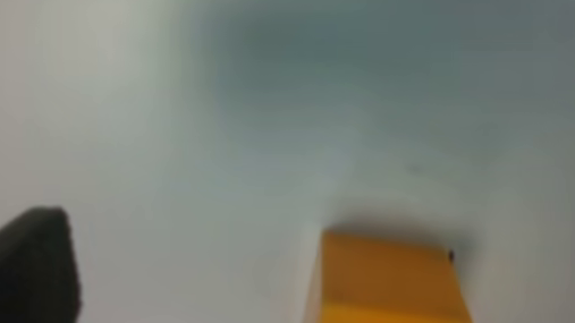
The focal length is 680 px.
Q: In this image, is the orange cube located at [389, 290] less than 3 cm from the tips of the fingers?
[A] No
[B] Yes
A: A
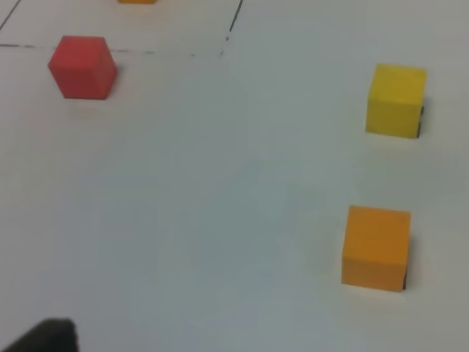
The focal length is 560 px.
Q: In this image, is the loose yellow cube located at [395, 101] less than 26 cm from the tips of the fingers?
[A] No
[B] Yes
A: A
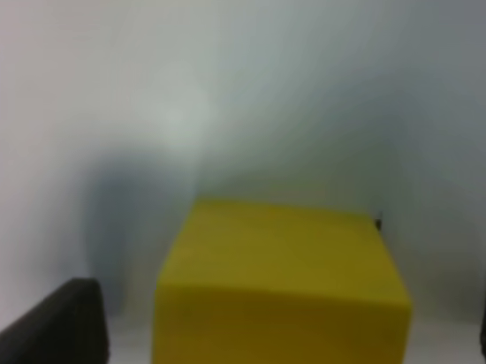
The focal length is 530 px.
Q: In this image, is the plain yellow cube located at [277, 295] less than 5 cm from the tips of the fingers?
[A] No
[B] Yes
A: B
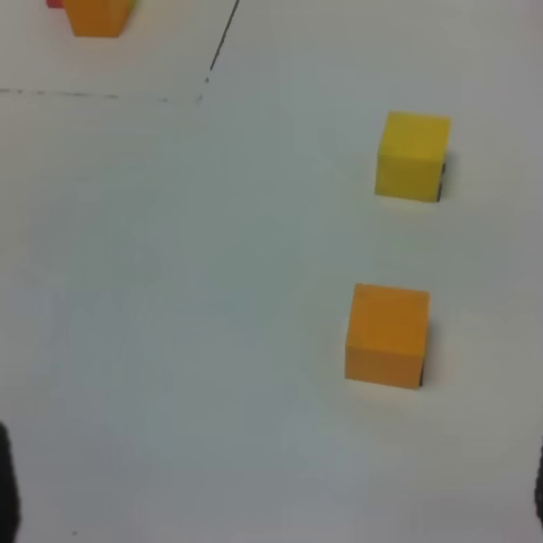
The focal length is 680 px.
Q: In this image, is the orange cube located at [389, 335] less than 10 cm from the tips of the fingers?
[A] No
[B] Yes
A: A
